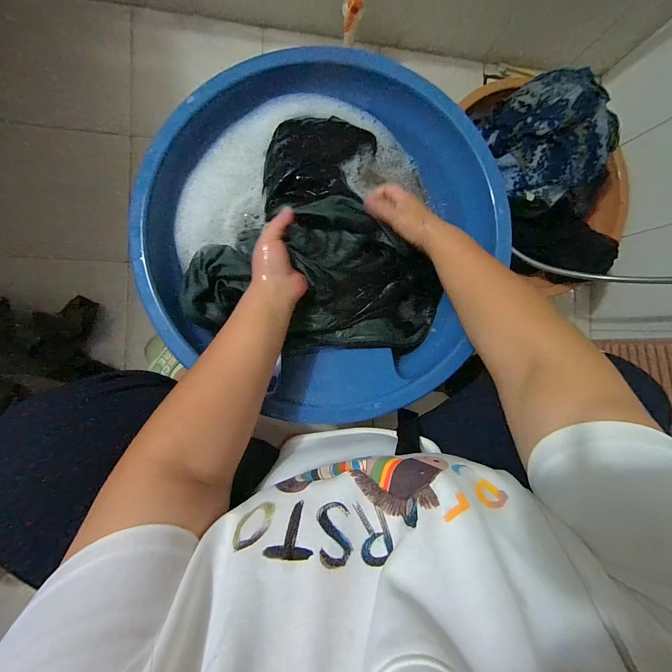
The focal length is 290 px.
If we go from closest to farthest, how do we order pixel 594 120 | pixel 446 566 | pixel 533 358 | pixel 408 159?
pixel 446 566 → pixel 533 358 → pixel 408 159 → pixel 594 120

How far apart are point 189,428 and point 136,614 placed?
0.119 meters

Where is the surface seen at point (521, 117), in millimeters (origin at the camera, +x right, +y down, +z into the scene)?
(350, -412, 551)

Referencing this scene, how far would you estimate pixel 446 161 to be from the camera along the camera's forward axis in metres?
0.432

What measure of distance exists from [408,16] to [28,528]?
3.784 ft

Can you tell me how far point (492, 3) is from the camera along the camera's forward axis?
27.67 inches

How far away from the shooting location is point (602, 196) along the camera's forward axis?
73.9 centimetres

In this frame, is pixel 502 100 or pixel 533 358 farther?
pixel 502 100

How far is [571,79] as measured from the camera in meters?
0.539

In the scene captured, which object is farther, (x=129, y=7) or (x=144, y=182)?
(x=129, y=7)

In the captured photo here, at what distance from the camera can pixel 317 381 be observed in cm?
39.7

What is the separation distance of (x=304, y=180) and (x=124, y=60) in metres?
0.711

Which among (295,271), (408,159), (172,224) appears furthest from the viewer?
(408,159)

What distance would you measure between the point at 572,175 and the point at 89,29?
1.093 metres

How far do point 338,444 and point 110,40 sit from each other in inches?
40.74

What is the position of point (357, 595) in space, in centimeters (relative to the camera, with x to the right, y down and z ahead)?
(1.3, 15.7, 17.7)

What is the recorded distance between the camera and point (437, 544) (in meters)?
0.179

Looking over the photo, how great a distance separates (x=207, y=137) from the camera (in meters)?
0.416

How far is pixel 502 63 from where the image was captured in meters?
0.791

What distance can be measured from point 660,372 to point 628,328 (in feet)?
0.750

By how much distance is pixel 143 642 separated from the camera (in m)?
0.150

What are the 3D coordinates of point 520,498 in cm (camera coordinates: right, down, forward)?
(13.1, 11.5, 20.7)
